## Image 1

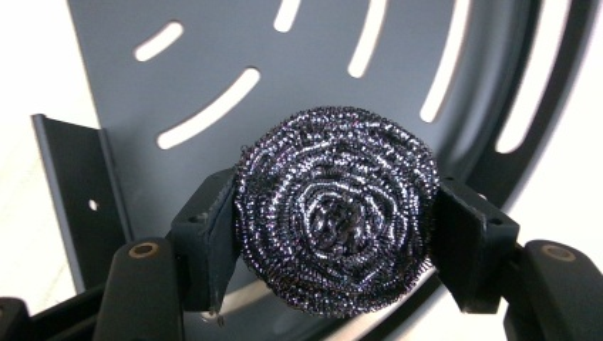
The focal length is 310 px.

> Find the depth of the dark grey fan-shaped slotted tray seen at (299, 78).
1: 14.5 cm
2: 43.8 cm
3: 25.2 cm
1
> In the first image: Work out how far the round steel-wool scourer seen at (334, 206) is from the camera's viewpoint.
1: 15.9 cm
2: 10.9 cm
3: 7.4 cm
3
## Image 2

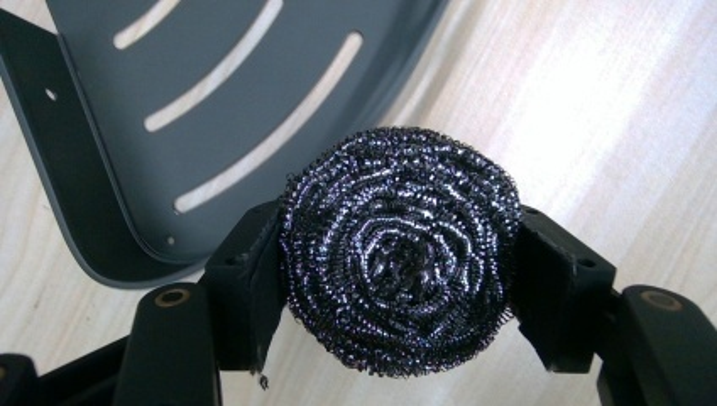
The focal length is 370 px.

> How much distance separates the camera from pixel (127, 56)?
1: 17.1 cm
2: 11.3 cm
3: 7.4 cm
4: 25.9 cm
1
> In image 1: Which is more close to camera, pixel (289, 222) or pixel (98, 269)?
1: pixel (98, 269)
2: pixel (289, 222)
2
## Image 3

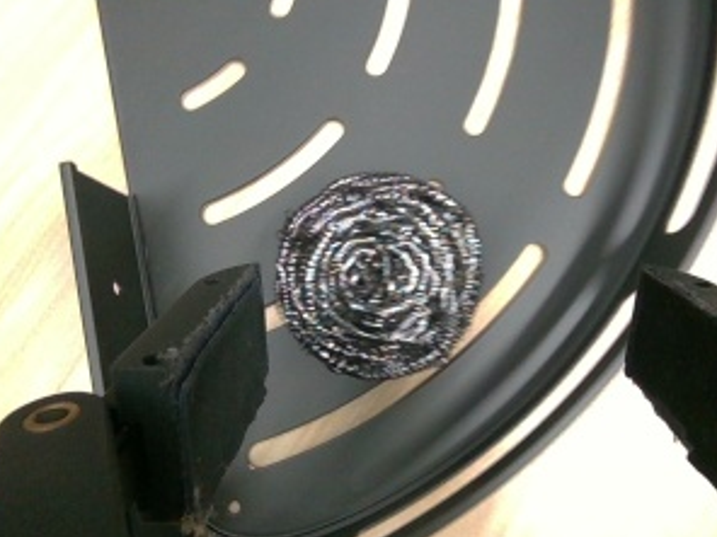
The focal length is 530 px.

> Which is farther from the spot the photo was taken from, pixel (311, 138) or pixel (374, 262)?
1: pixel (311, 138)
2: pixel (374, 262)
1
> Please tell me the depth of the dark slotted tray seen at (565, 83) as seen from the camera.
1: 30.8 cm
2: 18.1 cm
2
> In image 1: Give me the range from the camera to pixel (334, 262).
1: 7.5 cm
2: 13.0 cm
1
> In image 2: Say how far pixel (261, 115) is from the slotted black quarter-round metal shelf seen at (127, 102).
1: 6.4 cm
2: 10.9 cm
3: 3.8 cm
1
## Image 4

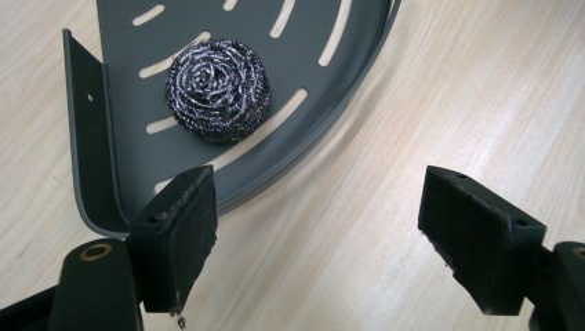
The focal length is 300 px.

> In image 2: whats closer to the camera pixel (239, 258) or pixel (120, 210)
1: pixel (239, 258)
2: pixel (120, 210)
1
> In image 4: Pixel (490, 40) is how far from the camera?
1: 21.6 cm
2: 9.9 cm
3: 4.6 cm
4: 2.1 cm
1
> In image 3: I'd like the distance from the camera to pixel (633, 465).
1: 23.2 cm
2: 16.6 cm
2
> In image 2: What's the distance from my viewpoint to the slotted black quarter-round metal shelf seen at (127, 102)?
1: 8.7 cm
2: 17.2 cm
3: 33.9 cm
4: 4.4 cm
2
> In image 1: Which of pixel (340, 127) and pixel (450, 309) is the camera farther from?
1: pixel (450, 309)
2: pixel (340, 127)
1
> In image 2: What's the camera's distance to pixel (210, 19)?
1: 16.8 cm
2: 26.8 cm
1
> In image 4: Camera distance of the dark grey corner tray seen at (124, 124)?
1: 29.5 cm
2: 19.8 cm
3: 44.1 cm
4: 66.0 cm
2
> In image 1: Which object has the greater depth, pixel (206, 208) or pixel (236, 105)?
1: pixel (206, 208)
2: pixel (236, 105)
2
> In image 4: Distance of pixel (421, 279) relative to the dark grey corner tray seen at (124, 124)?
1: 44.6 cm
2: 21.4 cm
2
